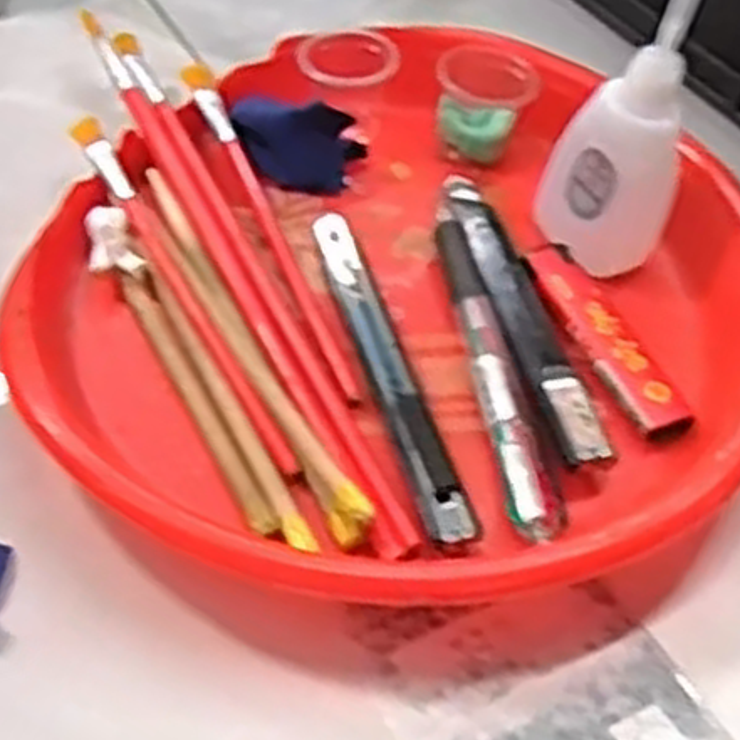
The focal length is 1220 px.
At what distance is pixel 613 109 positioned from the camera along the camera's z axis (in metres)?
0.419

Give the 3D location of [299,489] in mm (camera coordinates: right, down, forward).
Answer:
(-23, 36, 380)

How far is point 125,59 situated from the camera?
1.575ft

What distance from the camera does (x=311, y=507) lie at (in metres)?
0.376

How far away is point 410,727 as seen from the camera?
1.130ft

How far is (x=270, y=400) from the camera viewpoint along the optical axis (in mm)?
397

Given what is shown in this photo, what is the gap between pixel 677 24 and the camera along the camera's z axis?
39.3 cm

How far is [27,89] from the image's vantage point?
0.500 m

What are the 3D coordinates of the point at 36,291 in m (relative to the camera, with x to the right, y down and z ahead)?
(-0.114, -0.027, 0.405)

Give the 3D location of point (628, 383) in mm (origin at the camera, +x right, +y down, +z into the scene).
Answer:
(81, 3, 410)

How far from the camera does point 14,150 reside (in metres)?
0.475

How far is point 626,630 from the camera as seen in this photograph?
0.370 m
